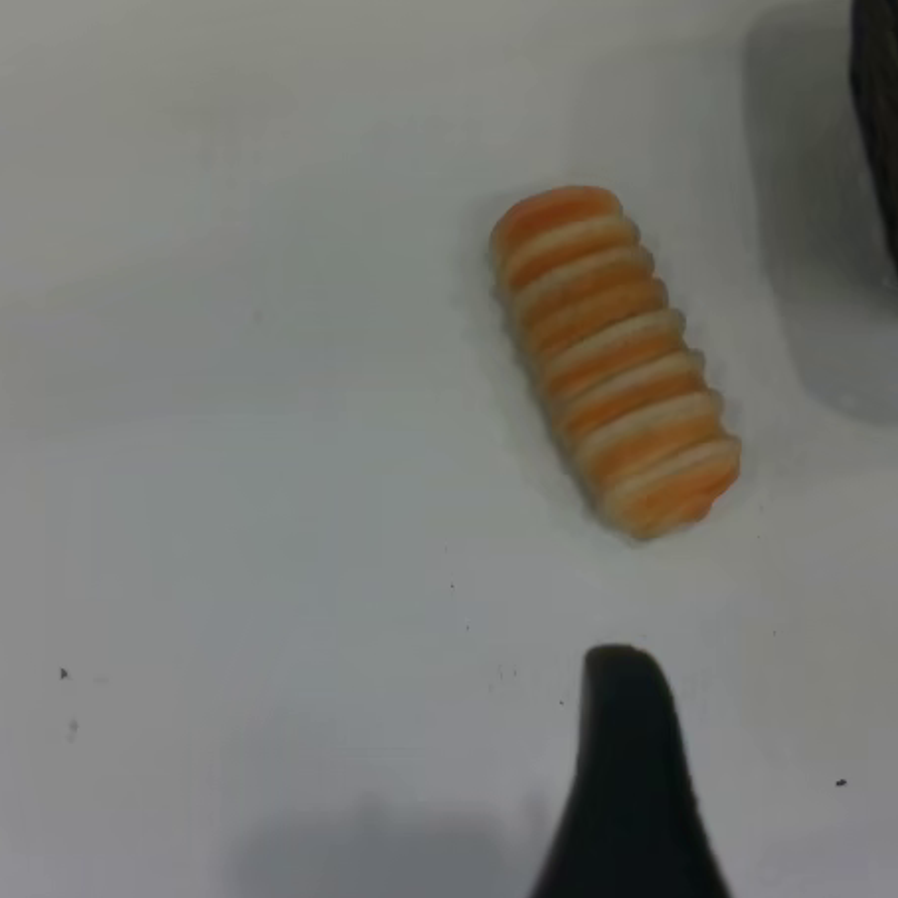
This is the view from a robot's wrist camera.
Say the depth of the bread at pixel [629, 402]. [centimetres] Around 45.7cm.
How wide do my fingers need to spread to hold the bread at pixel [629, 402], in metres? Around 0.062m.
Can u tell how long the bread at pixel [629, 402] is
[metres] Around 0.146m.
